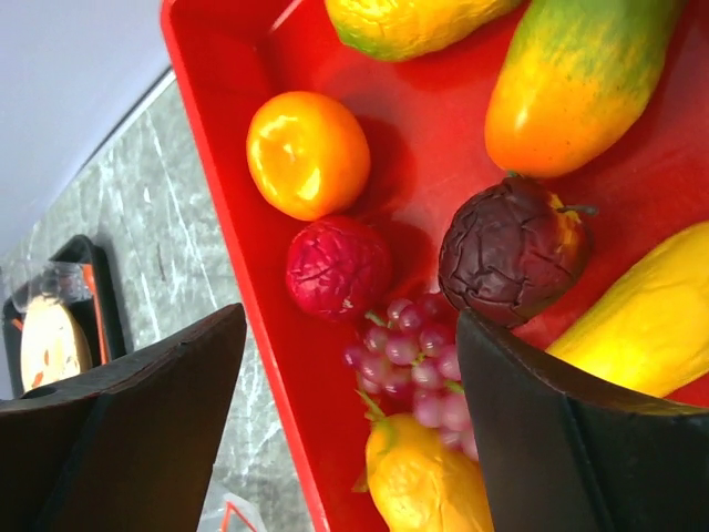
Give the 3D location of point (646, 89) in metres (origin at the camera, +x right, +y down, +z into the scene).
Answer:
(0.114, -0.070, 0.174)

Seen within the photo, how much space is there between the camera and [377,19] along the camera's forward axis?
0.22 m

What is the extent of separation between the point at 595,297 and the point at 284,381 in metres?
0.17

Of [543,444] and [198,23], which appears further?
[198,23]

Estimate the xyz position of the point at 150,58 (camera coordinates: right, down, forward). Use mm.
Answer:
(-214, -206, 432)

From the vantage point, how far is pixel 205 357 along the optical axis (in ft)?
0.38

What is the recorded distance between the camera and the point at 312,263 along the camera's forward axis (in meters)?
0.25

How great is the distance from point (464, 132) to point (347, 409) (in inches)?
7.20

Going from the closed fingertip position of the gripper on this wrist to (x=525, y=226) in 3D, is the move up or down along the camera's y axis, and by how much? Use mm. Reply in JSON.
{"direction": "up", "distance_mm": 35}

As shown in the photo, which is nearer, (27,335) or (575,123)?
(575,123)

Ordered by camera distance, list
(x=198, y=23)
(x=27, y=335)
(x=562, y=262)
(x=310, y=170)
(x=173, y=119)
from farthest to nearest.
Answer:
(x=27, y=335) > (x=173, y=119) > (x=198, y=23) > (x=310, y=170) > (x=562, y=262)

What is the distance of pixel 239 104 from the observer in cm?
31.4

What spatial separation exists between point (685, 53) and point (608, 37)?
63 mm

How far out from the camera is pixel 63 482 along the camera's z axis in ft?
0.21

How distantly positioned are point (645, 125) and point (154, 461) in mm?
242

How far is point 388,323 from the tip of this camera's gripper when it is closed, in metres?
0.12

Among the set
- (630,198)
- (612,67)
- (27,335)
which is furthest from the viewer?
(27,335)

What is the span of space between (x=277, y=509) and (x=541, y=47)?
38.5 cm

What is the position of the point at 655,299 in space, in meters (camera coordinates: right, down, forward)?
(0.119, 0.015, 0.175)

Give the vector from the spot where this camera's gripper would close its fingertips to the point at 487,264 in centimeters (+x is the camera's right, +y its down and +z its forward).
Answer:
(6.1, -1.8, 4.6)

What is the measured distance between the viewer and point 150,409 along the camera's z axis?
0.09m

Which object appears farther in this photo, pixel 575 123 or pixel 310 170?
pixel 310 170

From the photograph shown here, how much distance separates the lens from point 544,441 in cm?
7.6

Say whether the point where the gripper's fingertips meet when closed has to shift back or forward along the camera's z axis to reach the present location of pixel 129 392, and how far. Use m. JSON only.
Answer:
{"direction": "back", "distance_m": 0.070}

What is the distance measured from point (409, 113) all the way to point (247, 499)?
0.36 meters

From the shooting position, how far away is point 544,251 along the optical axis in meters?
0.19

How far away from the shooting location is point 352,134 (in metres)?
0.26
